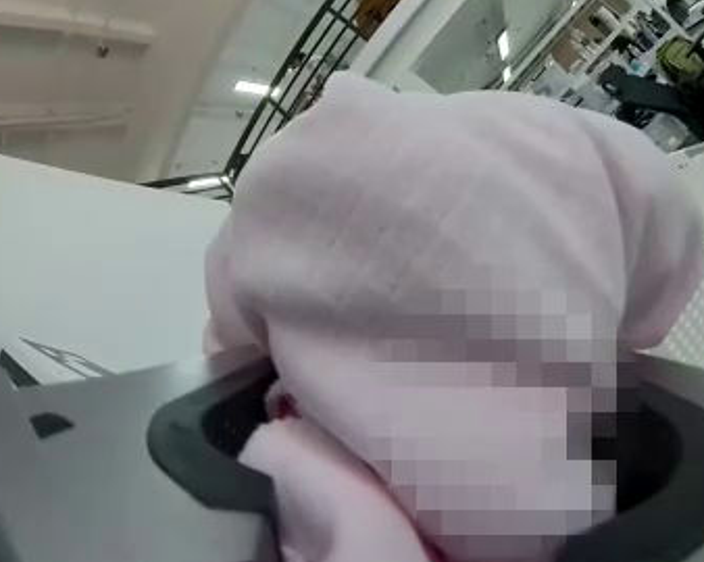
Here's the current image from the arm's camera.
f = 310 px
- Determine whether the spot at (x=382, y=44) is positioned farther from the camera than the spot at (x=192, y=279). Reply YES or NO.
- YES
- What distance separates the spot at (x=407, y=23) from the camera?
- About 7.3 ft.
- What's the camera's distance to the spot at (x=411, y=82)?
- Looks like 8.2 ft.
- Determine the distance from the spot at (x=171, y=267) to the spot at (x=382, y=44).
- The distance is about 8.5 ft.
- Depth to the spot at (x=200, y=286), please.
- Approximately 4.2 ft.
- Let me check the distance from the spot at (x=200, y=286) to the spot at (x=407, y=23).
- I get 9.0 ft.
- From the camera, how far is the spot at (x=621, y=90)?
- Somewhere near 3.8 ft.
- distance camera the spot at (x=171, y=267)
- Maybe 4.1 ft.
